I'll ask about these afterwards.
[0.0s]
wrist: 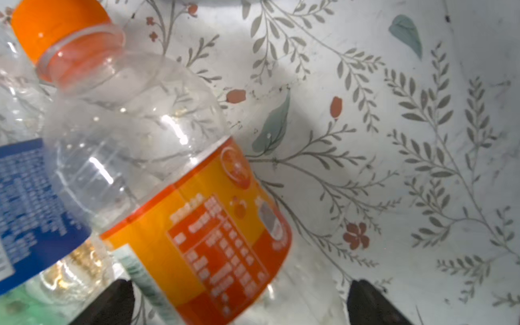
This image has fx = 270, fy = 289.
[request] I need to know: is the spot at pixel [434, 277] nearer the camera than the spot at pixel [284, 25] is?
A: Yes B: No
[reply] B
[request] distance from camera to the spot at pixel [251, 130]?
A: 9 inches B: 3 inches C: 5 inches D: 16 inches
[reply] C
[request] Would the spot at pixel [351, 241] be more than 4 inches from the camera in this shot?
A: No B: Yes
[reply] B
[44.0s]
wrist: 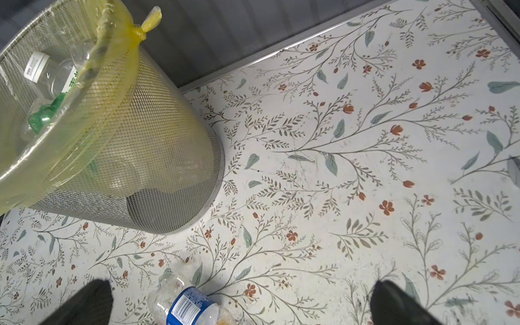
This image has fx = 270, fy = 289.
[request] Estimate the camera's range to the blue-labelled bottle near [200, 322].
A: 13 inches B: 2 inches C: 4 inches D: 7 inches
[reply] A
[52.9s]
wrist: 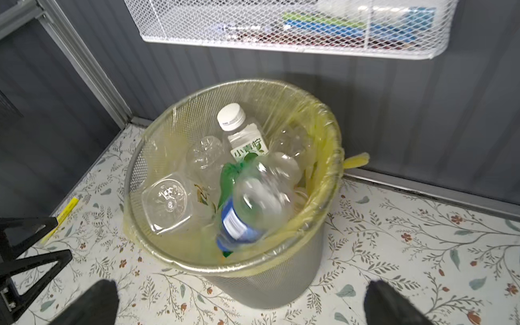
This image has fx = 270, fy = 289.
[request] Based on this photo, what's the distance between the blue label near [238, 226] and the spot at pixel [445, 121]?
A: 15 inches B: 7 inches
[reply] A
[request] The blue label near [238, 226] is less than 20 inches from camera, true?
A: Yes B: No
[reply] A
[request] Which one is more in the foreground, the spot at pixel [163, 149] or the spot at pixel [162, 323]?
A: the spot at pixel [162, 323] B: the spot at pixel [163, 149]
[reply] B
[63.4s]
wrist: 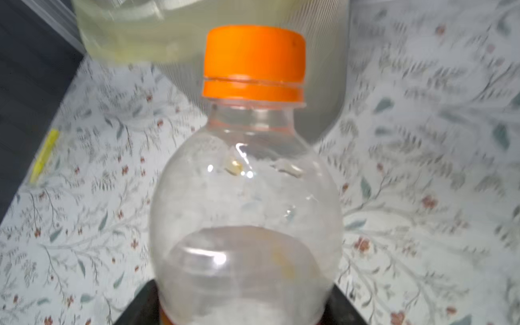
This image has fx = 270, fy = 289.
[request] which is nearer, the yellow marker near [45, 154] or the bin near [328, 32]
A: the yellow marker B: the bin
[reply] B
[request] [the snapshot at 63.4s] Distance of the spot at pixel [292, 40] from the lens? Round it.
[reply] 3 inches
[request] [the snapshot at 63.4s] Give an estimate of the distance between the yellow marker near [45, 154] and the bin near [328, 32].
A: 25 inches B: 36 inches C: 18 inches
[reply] A
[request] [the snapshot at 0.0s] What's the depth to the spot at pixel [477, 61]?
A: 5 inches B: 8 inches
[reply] A
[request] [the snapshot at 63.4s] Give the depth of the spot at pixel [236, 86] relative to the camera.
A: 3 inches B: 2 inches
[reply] A
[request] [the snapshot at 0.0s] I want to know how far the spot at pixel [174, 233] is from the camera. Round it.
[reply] 3 inches
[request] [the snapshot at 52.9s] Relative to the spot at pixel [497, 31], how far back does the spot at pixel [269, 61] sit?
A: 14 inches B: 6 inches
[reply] B
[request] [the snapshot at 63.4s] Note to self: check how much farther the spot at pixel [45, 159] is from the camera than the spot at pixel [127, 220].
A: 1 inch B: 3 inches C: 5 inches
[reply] C
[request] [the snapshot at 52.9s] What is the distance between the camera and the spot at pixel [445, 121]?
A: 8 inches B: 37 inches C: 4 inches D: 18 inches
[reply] D
